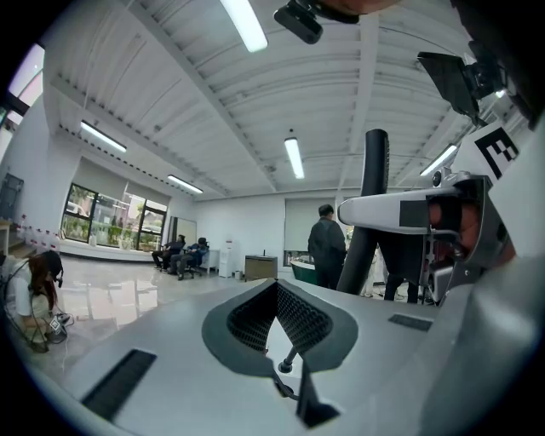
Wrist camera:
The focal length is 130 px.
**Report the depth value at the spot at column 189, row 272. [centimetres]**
314.7

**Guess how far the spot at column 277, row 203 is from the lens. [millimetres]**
4034

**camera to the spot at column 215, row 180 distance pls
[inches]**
143.6

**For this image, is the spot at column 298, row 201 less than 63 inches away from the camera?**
nope

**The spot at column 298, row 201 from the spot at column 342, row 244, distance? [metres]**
2.622

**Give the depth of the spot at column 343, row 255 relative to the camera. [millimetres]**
1467

